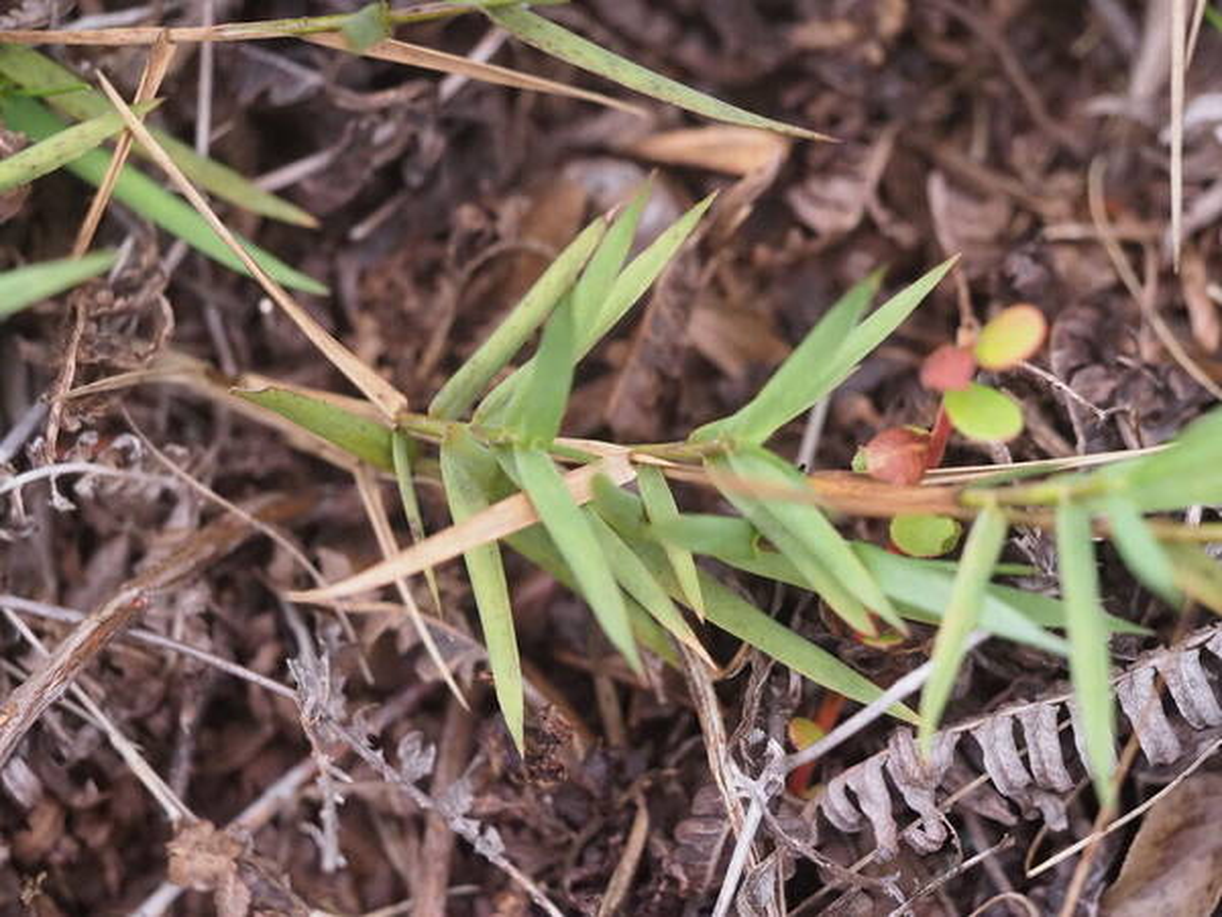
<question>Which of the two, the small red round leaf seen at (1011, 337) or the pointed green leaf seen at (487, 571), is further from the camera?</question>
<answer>the pointed green leaf</answer>
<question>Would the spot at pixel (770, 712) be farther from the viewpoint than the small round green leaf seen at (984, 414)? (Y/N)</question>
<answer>Y</answer>
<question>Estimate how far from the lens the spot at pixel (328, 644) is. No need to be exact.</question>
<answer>21cm</answer>
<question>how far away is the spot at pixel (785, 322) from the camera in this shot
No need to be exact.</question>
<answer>25cm</answer>
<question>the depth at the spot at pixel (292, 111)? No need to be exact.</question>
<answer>24cm</answer>
